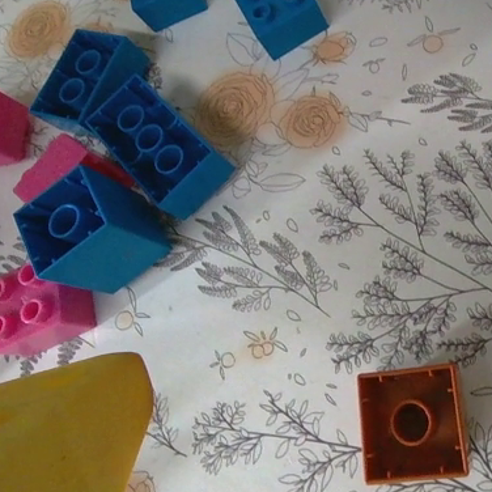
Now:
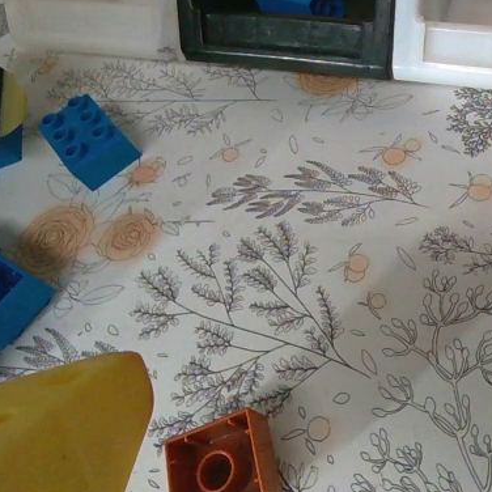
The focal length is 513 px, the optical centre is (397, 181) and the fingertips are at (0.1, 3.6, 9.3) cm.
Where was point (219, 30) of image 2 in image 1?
out of view
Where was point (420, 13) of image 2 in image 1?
out of view
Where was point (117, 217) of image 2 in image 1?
[299, 97]
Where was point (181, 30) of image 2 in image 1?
out of view
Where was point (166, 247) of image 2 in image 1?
[353, 144]
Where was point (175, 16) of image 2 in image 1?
out of view
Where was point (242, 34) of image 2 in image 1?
out of view
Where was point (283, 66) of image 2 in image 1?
out of view
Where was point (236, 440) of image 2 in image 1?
[435, 394]
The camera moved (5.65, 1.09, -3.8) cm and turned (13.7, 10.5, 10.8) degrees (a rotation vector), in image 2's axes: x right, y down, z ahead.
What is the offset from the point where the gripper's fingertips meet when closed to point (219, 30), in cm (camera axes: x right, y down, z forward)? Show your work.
Same point in image 1: out of view, so can't triangulate
Depth by eye ≈ 27.2 cm
Right of the camera = (x - centre x) × depth / focal length = (219 - 397) × 27.2 / 513 = -9.4 cm
Down from the camera = (y - centre y) × depth / focal length = (30 - 181) × 27.2 / 513 = -8.0 cm
From the fingertips = (right, down, depth) - fingertips = (-9.4, -8.0, 27.2) - (0.1, 3.6, 9.3) = (-9.5, -11.6, 17.9) cm
Is that point where the fingertips would close? no
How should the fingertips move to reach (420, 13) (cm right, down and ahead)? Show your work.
Same point in image 1: out of view, so can't triangulate
Depth by eye ≈ 24.3 cm
Right of the camera = (x - centre x) × depth / focal length = (420 - 397) × 24.3 / 513 = 1.1 cm
Down from the camera = (y - centre y) × depth / focal length = (13 - 181) × 24.3 / 513 = -8.0 cm
From the fingertips = (right, down, depth) - fingertips = (1.1, -8.0, 24.3) - (0.1, 3.6, 9.3) = (1.0, -11.6, 15.0) cm
Is that point where the fingertips would close? no
